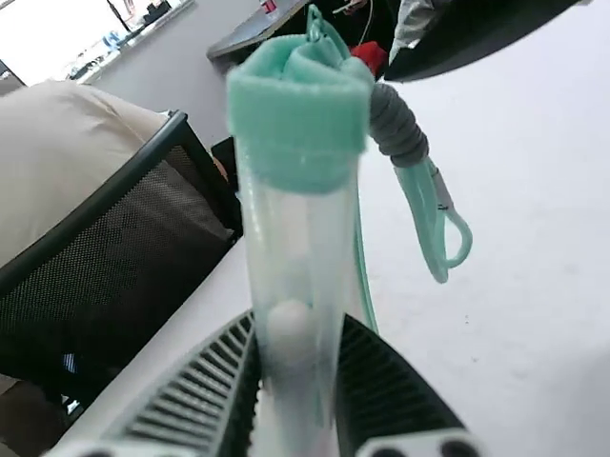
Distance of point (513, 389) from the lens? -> 11.2 inches
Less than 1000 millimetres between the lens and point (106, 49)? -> No
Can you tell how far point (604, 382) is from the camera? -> 10.1 inches
